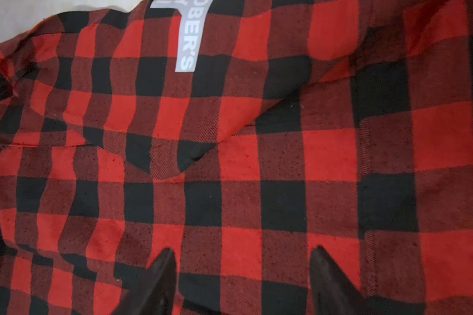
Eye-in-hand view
For the fingertips to be even with the dark plaid shirt @ (370, 123), the arm must advance 92 millimeters.
Measured in the wrist cam image, the dark plaid shirt @ (370, 123)'s vertical distance from the end effector's aim line is 12 millimeters up.
To center on the dark plaid shirt @ (370, 123), the arm must translate right.
